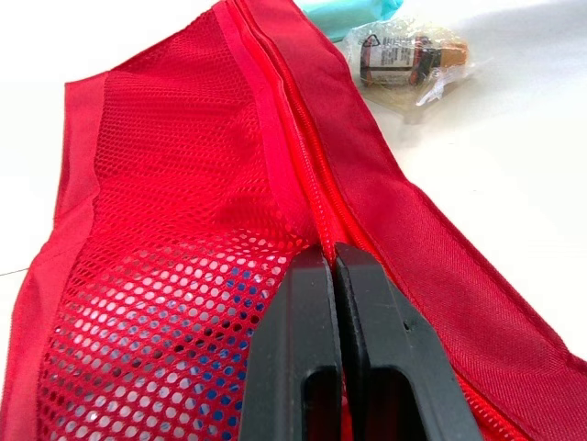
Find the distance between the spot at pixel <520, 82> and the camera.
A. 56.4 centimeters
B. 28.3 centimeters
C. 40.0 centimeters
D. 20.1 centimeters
D
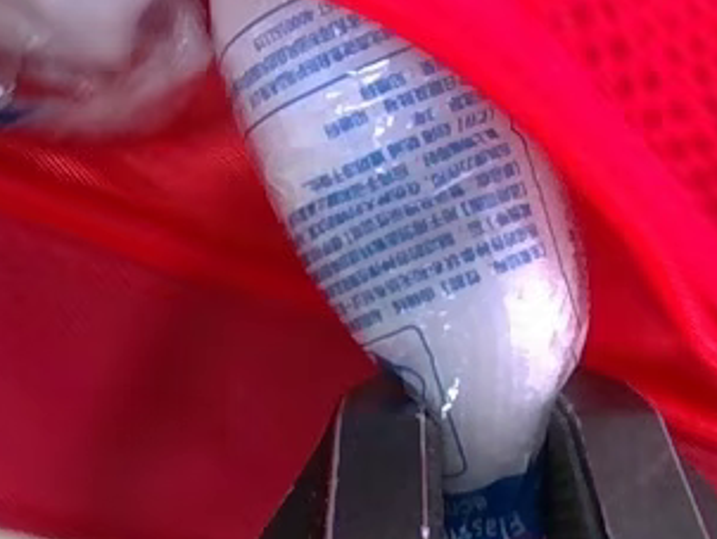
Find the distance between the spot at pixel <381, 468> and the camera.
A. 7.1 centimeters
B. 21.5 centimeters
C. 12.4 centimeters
A
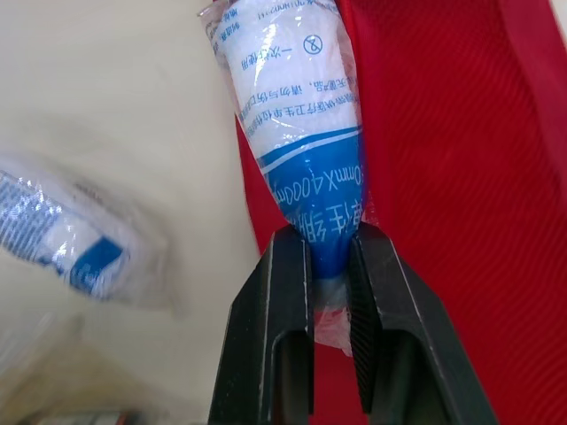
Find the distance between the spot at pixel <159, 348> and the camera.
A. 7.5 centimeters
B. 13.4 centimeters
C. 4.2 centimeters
B
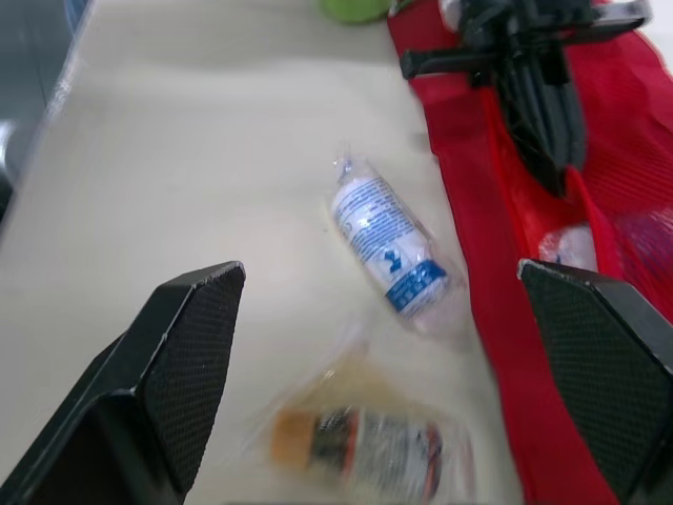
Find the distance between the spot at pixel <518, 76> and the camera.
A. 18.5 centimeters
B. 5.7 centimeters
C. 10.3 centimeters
A
